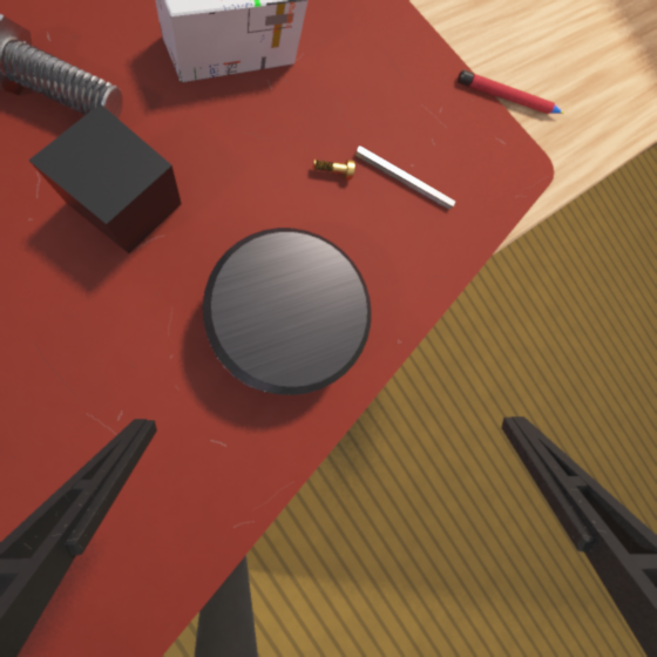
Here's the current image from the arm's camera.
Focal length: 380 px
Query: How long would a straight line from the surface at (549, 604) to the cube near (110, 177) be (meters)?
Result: Estimated: 1.509 m.
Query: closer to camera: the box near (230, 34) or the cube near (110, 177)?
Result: The closer one is the cube.
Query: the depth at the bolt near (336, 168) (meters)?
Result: Around 0.234 m.
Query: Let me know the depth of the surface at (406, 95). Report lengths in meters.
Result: Close to 0.265 m.
